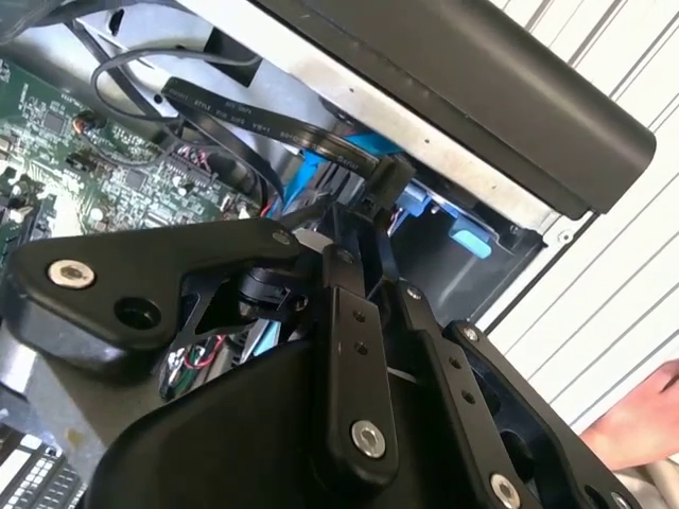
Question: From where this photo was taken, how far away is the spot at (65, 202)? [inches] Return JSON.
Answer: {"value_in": 11.6}

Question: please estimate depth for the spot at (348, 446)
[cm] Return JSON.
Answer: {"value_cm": 6.3}

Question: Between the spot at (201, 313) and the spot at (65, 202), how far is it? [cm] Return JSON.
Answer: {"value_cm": 26.2}

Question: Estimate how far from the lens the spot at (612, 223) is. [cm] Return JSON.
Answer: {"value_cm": 32.1}

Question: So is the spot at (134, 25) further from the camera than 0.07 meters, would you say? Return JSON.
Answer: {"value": true}

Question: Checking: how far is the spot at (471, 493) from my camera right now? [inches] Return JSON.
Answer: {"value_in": 2.5}

